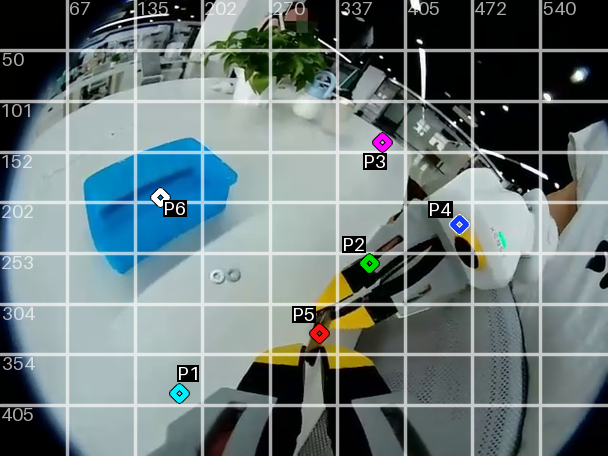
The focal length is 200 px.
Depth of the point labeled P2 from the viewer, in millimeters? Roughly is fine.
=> 159
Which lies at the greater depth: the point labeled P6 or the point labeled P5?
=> point labeled P6
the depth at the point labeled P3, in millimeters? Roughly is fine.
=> 993
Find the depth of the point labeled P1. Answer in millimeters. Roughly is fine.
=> 103
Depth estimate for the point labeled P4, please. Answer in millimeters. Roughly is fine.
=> 92
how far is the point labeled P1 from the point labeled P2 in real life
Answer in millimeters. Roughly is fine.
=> 198
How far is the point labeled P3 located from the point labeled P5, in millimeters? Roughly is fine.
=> 1151
